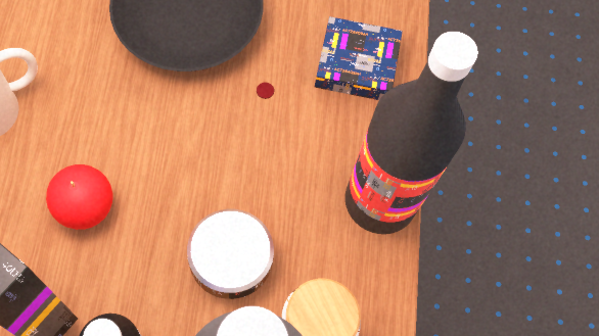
Question: Find the depth of the box seen at 12,295. Measure in centimeters.
Answer: 57.1 centimeters

Question: For this image, determine the depth of the spot at pixel 14,73. Measure in centimeters.
Answer: 84.0 centimeters

Question: Give the depth of the spot at pixel 252,171 relative to the camera. Measure in centimeters.
Answer: 81.6 centimeters

Question: Give me the direct distance from the box seen at 12,295 to the spot at pixel 14,73. Measure in centimeters.
Answer: 35.1 centimeters

